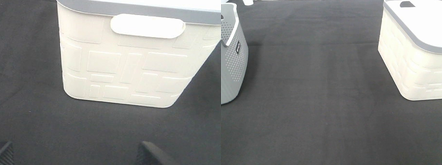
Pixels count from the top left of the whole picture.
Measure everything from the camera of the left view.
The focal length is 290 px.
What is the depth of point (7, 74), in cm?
44.2
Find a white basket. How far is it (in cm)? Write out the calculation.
Location: (132, 61)
Edges: (60, 48), (214, 48)
Size in pixels = 214 - 60 = 154 px
Physical size ≈ 16.5 cm
Distance from the camera = focal length * physical size / size in pixels = 290 * 16.5 / 154 = 31.1 cm
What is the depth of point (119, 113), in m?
0.40
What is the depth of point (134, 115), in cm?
40.2
